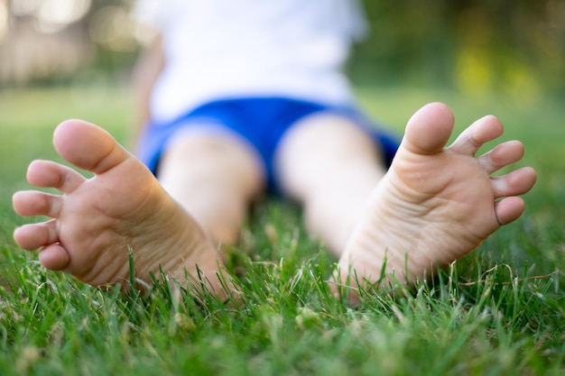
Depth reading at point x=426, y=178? About 0.720 meters.
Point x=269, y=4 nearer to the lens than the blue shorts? No
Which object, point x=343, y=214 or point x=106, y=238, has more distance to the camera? I think point x=343, y=214.
